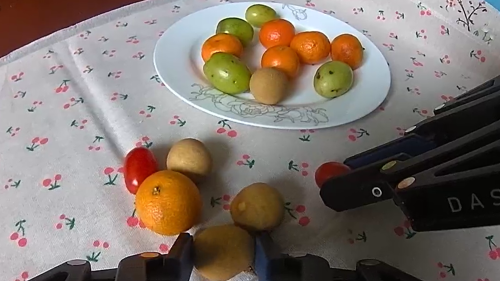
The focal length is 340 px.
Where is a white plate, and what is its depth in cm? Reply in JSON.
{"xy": [177, 55], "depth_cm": 27.5}
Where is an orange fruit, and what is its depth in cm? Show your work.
Location: (279, 57)
Opposite edges: (264, 52), (299, 66)
Size in the image = sqrt((299 - 264)**2 + (66 - 52)**2) = 38 px
True size ~ 2.9 cm
Distance = focal length * true size / size in the image = 340 * 2.9 / 38 = 25.9 cm
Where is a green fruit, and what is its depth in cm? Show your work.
Location: (224, 71)
Opposite edges: (209, 58), (247, 89)
Size in the image = sqrt((247 - 209)**2 + (89 - 58)**2) = 49 px
True size ~ 3.5 cm
Distance = focal length * true size / size in the image = 340 * 3.5 / 49 = 24.3 cm
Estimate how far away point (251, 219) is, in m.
0.161
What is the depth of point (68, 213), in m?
0.182
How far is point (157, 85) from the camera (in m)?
0.263
